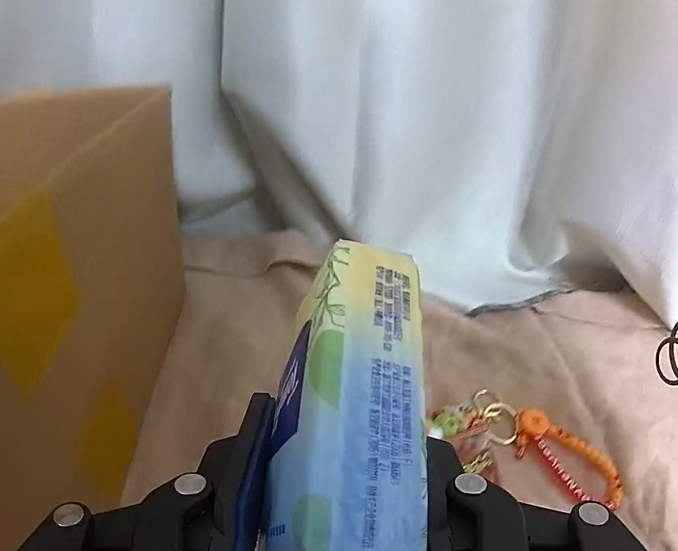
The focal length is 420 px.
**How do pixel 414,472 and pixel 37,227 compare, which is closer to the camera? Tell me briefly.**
Closer: pixel 414,472

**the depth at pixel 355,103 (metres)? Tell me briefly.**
I'd estimate 0.268 m.

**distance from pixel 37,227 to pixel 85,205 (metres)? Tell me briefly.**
I get 0.034 m.

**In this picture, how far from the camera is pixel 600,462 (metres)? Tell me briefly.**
Looks like 0.219 m.

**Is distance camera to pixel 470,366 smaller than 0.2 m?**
No.

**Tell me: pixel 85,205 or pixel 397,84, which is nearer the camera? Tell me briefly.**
Closer: pixel 85,205

